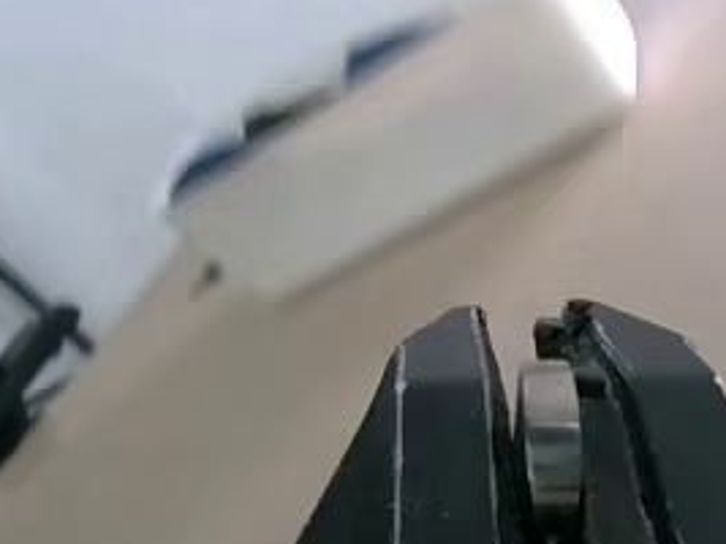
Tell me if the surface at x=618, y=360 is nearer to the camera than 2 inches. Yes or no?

no

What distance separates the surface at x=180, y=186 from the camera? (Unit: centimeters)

approximately 55 centimeters

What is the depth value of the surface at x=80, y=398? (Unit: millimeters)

approximately 725 millimeters

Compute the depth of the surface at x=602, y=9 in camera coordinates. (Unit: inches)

approximately 19 inches

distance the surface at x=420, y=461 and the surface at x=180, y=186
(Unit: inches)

approximately 19 inches

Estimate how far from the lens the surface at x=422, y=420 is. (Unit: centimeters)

approximately 7 centimeters

